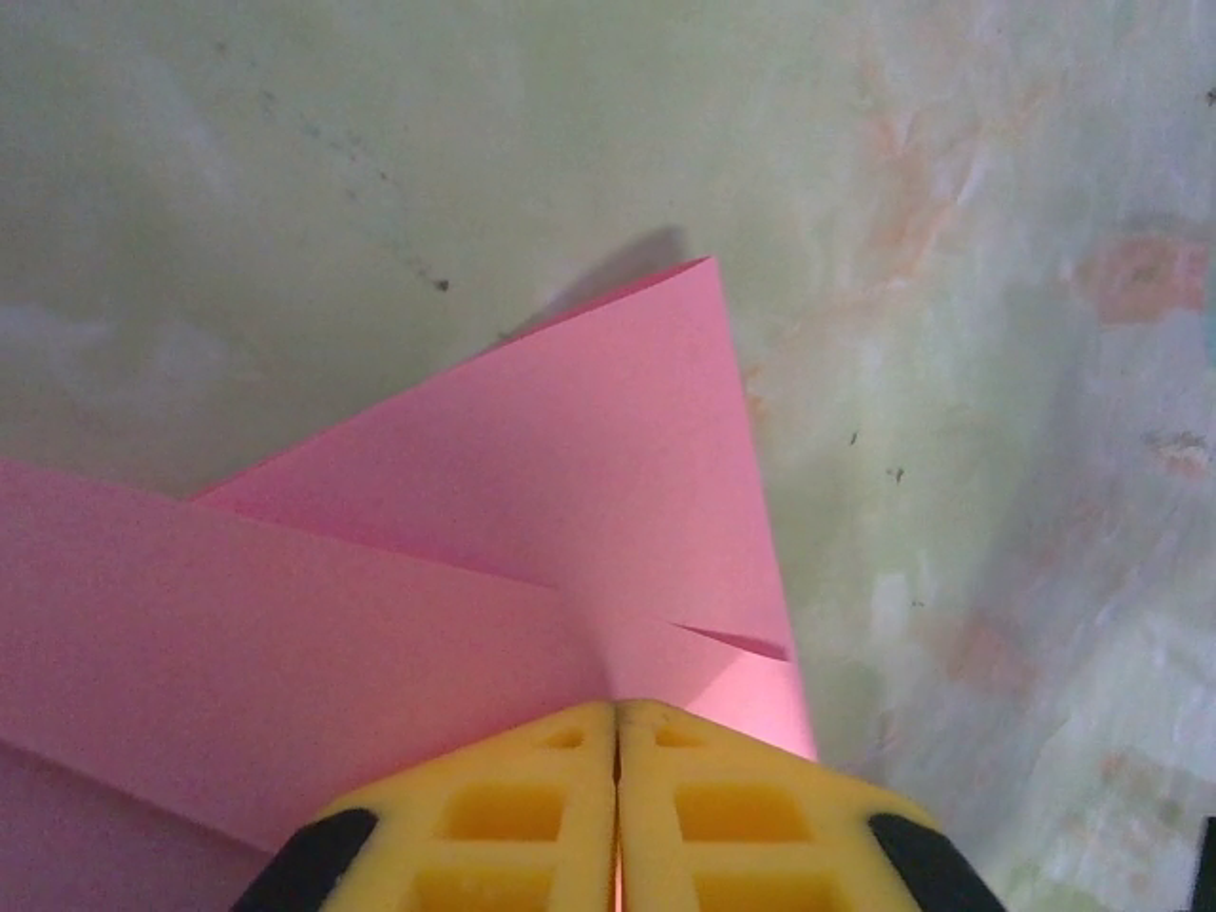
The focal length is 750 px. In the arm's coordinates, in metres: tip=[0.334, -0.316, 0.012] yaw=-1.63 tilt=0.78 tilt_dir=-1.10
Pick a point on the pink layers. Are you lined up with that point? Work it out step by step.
Pink layers: at (477, 551)
Where the gripper would land if it went straight down: (616, 688)
Gap right in the picture ≈ -0.021 m
Gap up in the picture ≈ 0.023 m
Picture right, in the arm's axes = (cos(yaw), sin(yaw)) = (cos(-1.63), sin(-1.63)) = (-0.059, -0.998)
Picture up, in the arm's axes = (-sin(yaw), cos(yaw)) = (0.998, -0.059)
Move = gap right * picture right + gap up * picture up = -0.021 * (-0.059, -0.998) + 0.023 * (0.998, -0.059) = (0.024, 0.020) m
Target = tip + move = (0.334, -0.316) + (0.024, 0.020) = (0.358, -0.296) m
Length of the move = sqrt(0.024^2 + 0.020^2) = 0.031 m
Lined up (within 0.02 m)? 0.031 >= 0.02, so no
